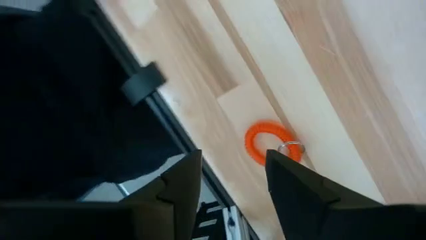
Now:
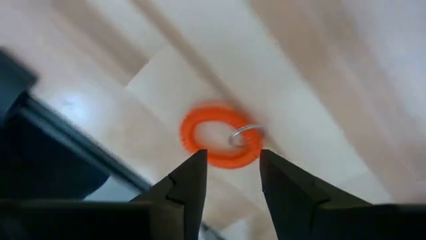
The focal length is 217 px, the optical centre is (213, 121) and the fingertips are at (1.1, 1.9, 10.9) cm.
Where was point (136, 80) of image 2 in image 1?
[226, 96]
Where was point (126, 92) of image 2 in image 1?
[217, 102]
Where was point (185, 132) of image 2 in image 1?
[248, 136]
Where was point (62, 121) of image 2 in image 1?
[168, 109]
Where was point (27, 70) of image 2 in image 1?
[162, 75]
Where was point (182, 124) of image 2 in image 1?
[247, 131]
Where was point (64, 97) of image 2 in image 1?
[176, 96]
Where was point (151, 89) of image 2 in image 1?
[233, 103]
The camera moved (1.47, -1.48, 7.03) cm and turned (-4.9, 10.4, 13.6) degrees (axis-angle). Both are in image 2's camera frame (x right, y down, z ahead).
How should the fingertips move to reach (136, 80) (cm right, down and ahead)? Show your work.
Match in image 1: (226, 96)
Lens distortion: small
Corrected for the turn = (226, 96) rotated by (4.9, -10.4, -13.6) degrees = (178, 79)
Parallax in x = 178 − 136 = 42 px
Pixels from centre = 178 − 213 = -35 px
Depth = (focal length × move right − pixels from centre × move ahead) / parallax = (217 × 1.47 − (-35) × 7.03) / 42 = (318.99 − (-246.05)) / 42 = 565.04 / 42 = 13.5 cm
Right of the camera = (x − centre x) × depth / focal length = (136 − 213) × 13.5 / 217 = -4.8 cm
Down from the camera = (y − centre y) × depth / focal length = (80 − 121) × 13.5 / 217 = -2.6 cm
Offset = (right, down, depth) − fingertips = (-4.8, -2.6, 13.5) − (1.1, 1.9, 10.9) = (-5.9, -4.5, 2.6) cm
Between the fingers? no
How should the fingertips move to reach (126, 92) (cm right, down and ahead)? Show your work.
Match in image 1: (217, 102)
Lens distortion: small
Corrected for the turn = (217, 102) rotated by (4.9, -10.4, -13.6) degrees = (170, 87)
Parallax in x = 170 − 126 = 44 px
Pixels from centre = 170 − 213 = -43 px
Depth = (focal length × move right − pixels from centre × move ahead) / parallax = (217 × 1.47 − (-43) × 7.03) / 44 = (318.99 − (-302.29)) / 44 = 621.28 / 44 = 14.1 cm
Right of the camera = (x − centre x) × depth / focal length = (126 − 213) × 14.1 / 217 = -5.7 cm
Down from the camera = (y − centre y) × depth / focal length = (92 − 121) × 14.1 / 217 = -1.9 cm
Offset = (right, down, depth) − fingertips = (-5.7, -1.9, 14.1) − (1.1, 1.9, 10.9) = (-6.8, -3.8, 3.2) cm
Between the fingers? no
